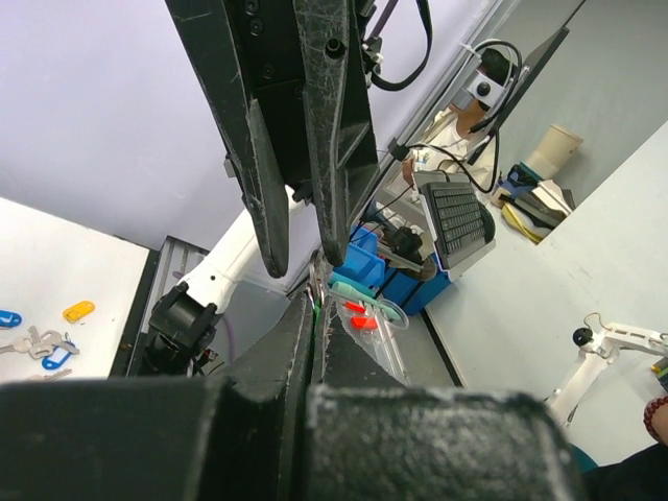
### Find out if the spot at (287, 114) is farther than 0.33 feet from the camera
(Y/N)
Y

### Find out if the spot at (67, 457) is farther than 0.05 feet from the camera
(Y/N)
Y

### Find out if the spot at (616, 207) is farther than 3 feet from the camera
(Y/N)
Y

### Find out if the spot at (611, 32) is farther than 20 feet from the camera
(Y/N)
N

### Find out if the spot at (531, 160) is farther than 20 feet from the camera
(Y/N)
N

